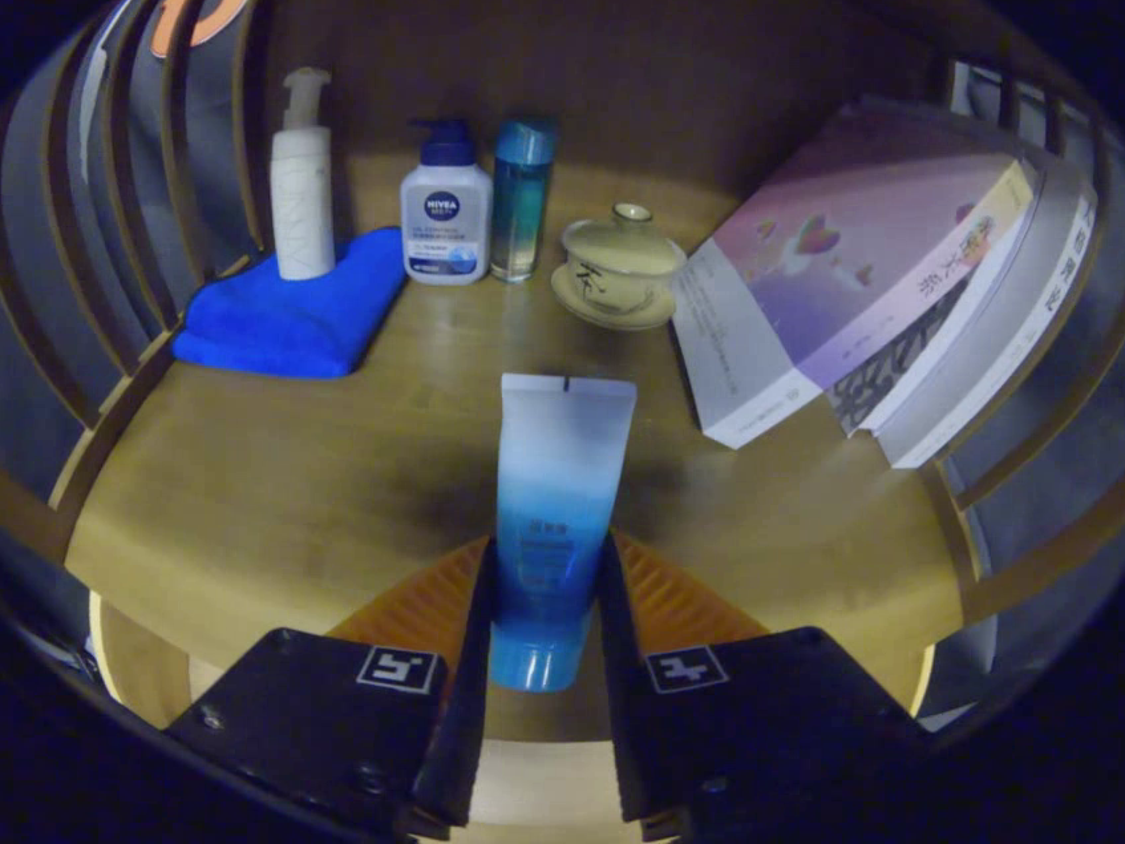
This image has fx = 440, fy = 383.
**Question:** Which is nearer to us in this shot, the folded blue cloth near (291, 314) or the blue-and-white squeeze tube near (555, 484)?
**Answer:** the blue-and-white squeeze tube

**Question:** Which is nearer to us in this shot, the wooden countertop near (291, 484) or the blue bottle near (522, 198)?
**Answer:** the wooden countertop

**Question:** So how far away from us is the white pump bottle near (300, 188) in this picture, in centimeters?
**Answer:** 22.6 centimeters

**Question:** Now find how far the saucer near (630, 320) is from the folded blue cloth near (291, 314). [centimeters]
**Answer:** 21.5 centimeters

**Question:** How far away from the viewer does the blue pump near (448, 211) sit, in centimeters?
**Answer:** 25.4 centimeters

